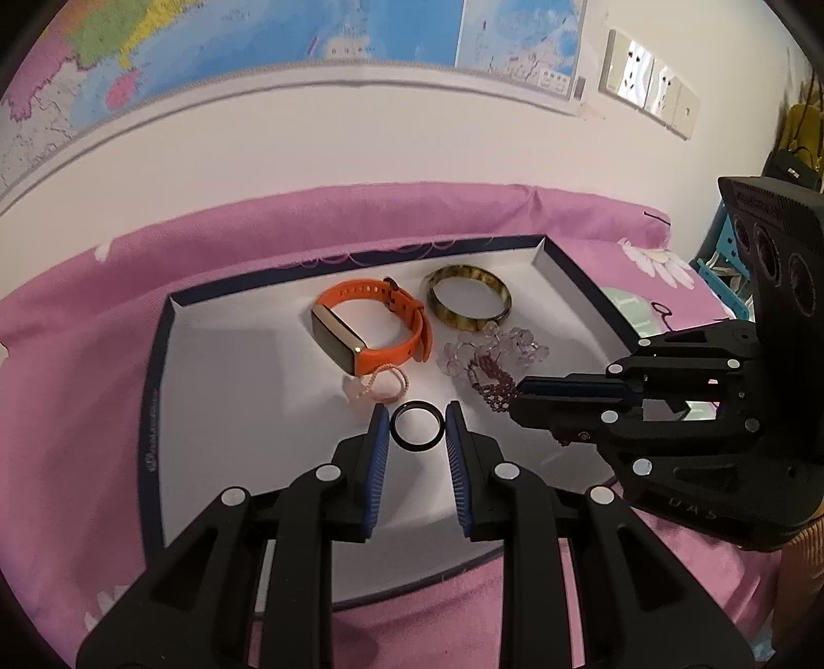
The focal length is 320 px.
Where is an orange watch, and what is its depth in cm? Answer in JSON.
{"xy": [336, 337], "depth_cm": 16.0}
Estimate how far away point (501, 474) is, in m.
0.076
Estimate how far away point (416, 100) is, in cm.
21.1
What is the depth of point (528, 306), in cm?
22.8
